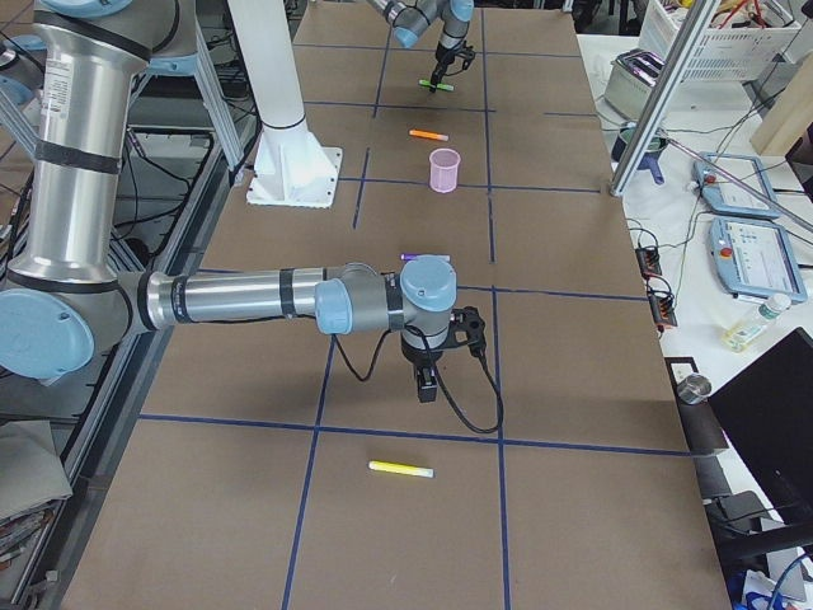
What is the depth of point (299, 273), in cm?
75.3
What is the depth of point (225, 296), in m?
0.728
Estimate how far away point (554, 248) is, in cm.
133.1
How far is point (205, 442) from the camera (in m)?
1.007
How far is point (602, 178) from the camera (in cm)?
148.7
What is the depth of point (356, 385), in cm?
108.5
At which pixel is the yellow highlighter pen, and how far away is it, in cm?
(381, 467), 97.0 cm
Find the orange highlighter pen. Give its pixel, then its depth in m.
(414, 132), 1.612 m
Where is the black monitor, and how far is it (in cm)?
(764, 413), 86.0 cm
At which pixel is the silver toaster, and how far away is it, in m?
(633, 74), 1.766 m
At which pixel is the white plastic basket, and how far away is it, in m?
(741, 40), 1.843 m
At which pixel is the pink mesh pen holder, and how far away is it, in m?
(443, 170), 1.383 m
